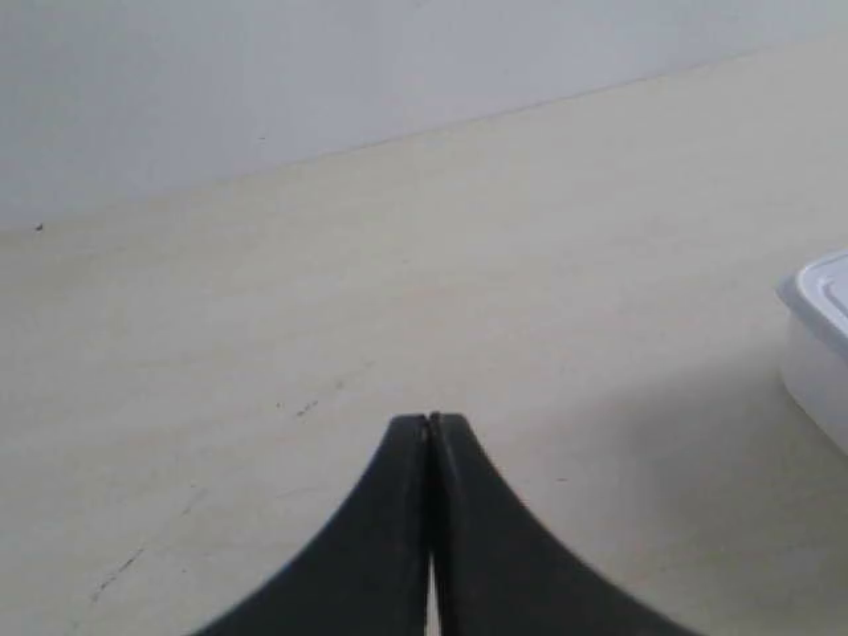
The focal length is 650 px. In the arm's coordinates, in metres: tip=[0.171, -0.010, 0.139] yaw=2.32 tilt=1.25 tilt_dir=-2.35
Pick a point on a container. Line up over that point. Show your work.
Container: pixel (818, 338)
Going straight down, the gripper lands: below the picture
Error right in the picture ≈ 0.158 m
Error up in the picture ≈ 0.136 m
Picture right, in the arm's axes = (cos(yaw), sin(yaw)) = (cos(2.32), sin(2.32)) = (-0.681, 0.732)
Picture up, in the arm's axes = (-sin(yaw), cos(yaw)) = (-0.732, -0.681)
Move = error right · picture right + error up · picture up = 0.158 · (-0.681, 0.732) + 0.136 · (-0.732, -0.681) = (-0.207, 0.023) m
Goal = tip + move = (0.171, -0.010) + (-0.207, 0.023) = (-0.036, 0.013) m
Length of the move = √((-0.207)² + 0.023²) = 0.208 m
Already lined up (within 0.02 m)? 0.208 ≥ 0.02, so no
